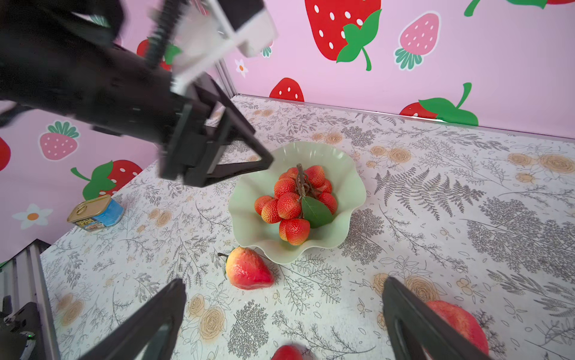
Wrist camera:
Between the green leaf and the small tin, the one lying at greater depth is the small tin.
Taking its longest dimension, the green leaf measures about 51 millimeters.
